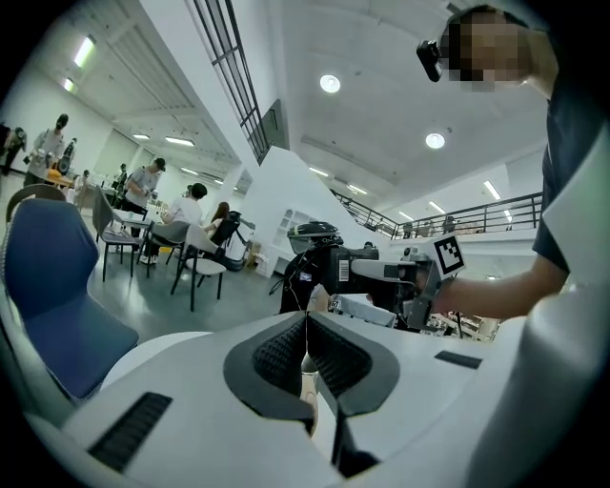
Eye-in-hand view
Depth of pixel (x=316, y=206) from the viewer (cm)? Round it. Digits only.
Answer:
455
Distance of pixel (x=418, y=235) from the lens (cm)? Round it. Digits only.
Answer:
541
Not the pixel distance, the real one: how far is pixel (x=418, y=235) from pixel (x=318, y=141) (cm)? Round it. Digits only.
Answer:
663
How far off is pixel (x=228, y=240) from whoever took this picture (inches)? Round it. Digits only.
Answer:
115
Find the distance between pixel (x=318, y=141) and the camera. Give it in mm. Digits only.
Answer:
6512
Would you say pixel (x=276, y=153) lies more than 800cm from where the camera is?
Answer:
no
